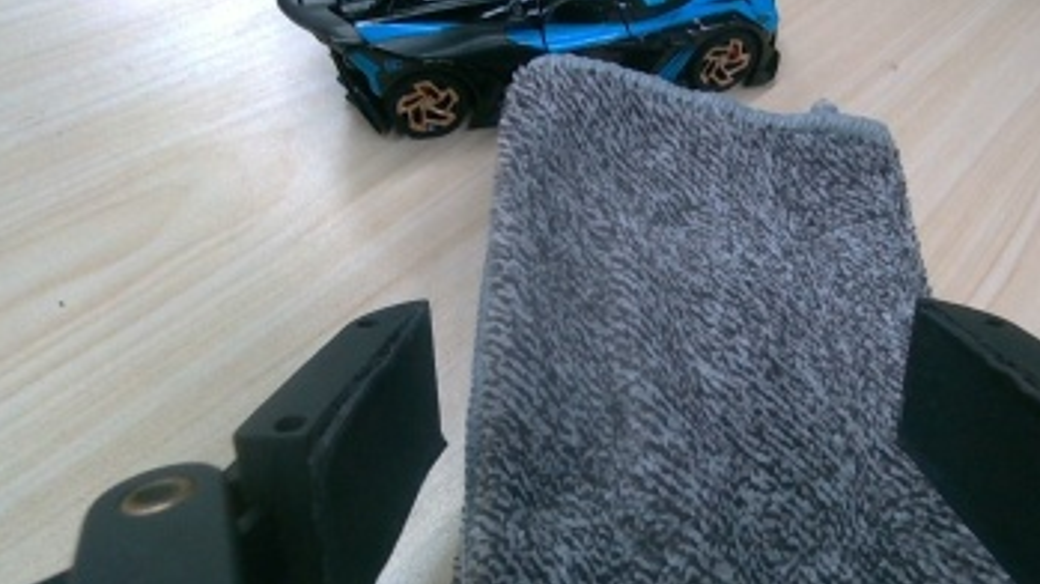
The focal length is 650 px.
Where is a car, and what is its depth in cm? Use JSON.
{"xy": [430, 13], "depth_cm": 17.5}
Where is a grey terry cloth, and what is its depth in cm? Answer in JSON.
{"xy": [707, 513], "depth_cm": 10.6}
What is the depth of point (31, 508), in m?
0.119
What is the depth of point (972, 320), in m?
0.085
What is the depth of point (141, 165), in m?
0.168
